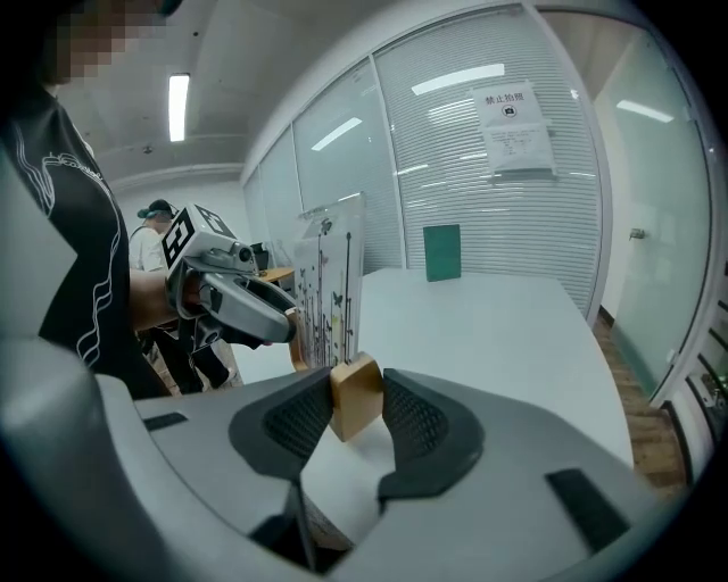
How far apart, point to point, are the card stand at (338, 284) and the spot at (408, 201)? (in m) No need to be exact. around 1.1 m
Which one's further back, the spot at (302, 157) or the card stand at (338, 284)? the spot at (302, 157)
What is the true 3D distance from the spot at (271, 230) to the spot at (248, 334)? (in m) No need to be exact. around 2.7 m
How far would I have to move to get from the spot at (232, 213) to the spot at (302, 157) in a straight line? (in m) No need to be exact. around 2.4 m
Which object has the greater depth, the spot at (232, 213) or the spot at (271, 230)? the spot at (232, 213)
